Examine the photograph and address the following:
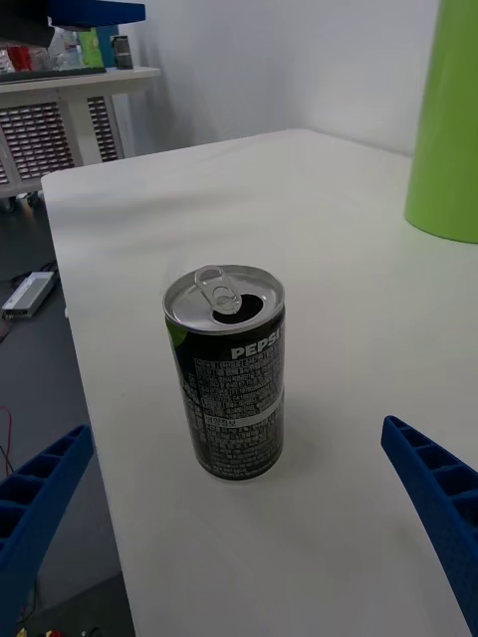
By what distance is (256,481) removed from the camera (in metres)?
0.206

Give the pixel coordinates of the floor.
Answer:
(84, 418)

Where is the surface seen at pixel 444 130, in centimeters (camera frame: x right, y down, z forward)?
(20.6, -18.8, 38.0)

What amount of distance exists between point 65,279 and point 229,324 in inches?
12.09

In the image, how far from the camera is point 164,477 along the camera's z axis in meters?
0.211

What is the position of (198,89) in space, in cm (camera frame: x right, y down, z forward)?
(-13.2, -85.0, 141.7)

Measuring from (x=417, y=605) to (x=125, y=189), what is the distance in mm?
630

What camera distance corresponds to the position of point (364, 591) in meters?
0.161

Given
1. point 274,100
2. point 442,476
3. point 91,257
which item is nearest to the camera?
point 442,476

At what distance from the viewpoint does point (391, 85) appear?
68.3cm

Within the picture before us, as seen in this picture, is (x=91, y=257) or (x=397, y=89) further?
(x=397, y=89)

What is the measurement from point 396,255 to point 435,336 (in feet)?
0.444

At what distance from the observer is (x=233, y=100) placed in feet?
3.964

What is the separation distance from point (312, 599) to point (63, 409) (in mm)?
1458

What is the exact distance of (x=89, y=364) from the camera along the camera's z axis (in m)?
0.291

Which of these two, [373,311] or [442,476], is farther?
[373,311]

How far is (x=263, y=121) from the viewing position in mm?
1095

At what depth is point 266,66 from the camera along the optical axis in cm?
99.5
